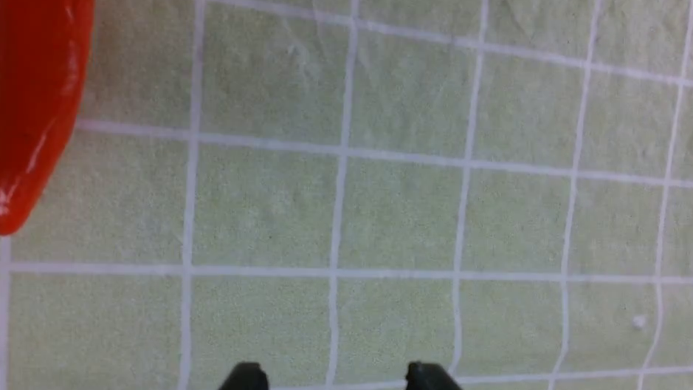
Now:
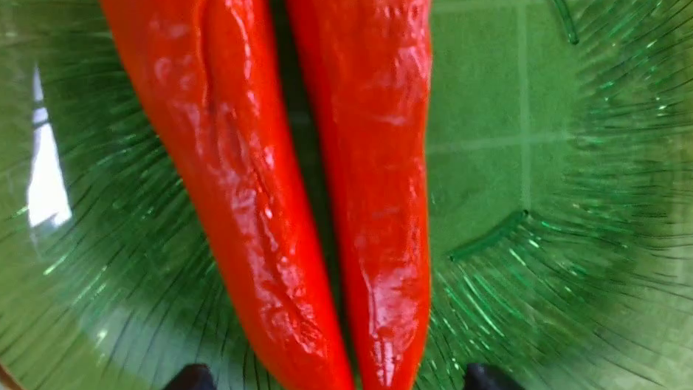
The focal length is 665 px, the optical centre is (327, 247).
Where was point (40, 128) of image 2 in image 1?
out of view
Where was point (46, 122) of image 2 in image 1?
out of view
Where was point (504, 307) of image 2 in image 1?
out of view
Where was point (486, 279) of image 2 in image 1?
out of view
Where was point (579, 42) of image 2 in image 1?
out of view
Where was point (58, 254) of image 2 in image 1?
out of view
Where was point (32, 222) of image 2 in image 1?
out of view
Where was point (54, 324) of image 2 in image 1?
out of view
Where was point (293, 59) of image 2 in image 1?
out of view
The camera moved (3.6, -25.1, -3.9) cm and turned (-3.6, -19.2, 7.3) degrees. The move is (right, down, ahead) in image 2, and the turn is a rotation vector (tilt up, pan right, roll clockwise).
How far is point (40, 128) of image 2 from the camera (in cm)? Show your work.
Match in image 1: out of view, so can't triangulate
Estimated depth ≈ 17.6 cm
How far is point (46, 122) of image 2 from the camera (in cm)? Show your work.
Match in image 1: out of view, so can't triangulate
Estimated depth ≈ 17.7 cm
